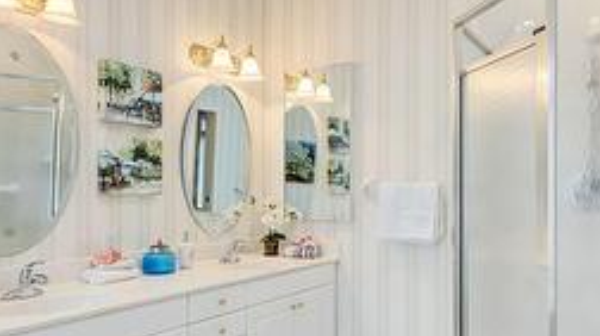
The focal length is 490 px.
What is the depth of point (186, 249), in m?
2.735
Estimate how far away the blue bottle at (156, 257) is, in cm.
249.8
